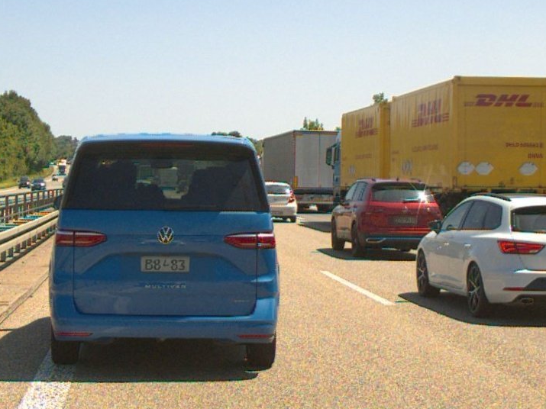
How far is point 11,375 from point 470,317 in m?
6.73

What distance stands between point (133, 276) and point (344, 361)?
2253 millimetres

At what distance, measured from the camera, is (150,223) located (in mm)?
9509

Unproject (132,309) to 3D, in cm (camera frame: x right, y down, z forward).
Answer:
(-109, 78, 954)

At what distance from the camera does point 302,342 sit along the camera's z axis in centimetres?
1196

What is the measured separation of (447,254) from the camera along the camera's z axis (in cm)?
1640

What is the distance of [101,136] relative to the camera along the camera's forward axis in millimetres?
9789

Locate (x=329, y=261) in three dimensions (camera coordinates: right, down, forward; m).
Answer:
(1.12, 1.08, 24.74)

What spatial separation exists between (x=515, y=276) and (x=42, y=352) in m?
5.73

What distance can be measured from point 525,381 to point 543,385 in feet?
0.55

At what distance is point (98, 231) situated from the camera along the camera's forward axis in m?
9.47

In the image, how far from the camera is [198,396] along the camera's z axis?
29.5ft

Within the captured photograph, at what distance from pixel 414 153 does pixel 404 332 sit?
22414 mm

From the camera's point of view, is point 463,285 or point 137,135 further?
point 463,285

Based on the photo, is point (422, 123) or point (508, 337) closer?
point (508, 337)

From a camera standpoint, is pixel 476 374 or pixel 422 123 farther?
pixel 422 123

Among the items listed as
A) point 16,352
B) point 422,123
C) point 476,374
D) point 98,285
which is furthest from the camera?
point 422,123

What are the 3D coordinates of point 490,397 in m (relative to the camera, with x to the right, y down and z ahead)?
(1.56, 1.32, 9.05)

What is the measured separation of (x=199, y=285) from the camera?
31.4ft

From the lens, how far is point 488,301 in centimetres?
1472

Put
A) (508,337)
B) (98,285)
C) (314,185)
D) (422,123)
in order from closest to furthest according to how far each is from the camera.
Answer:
1. (98,285)
2. (508,337)
3. (422,123)
4. (314,185)

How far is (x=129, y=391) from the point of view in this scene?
9078mm

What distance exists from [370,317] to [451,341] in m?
2.19
